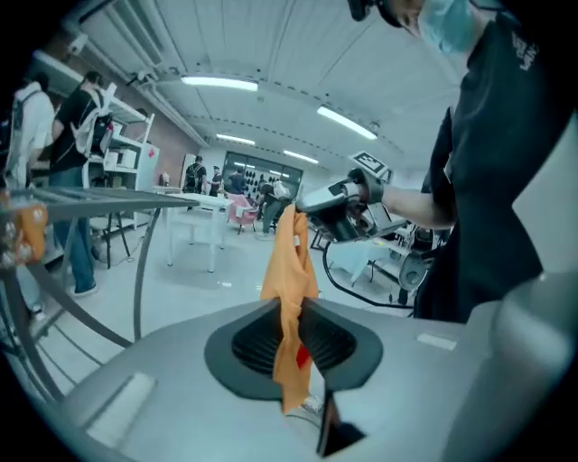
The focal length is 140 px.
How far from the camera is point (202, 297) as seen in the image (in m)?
1.01

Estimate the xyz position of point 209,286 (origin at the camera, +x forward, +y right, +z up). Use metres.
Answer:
(1.168, -0.765, -0.544)

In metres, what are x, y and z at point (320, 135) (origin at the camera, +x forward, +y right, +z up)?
(3.171, 0.841, 2.549)

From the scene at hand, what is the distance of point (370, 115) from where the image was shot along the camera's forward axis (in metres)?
1.79

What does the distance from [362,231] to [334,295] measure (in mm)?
1551

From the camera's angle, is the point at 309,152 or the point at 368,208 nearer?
the point at 368,208

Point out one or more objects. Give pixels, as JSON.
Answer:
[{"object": "cloth", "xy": [290, 261]}]

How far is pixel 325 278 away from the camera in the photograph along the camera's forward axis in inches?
73.84

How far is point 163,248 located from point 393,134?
4527 millimetres

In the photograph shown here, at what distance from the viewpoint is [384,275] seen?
7.770 ft

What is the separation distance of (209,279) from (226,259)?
1.670ft

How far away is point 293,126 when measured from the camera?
9.856 feet

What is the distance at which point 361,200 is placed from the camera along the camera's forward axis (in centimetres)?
21.1

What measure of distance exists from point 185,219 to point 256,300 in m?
1.08

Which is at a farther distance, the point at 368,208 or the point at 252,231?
the point at 252,231

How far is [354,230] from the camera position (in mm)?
236

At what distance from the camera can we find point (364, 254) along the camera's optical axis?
1644 millimetres

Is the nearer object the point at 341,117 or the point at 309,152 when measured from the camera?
the point at 341,117
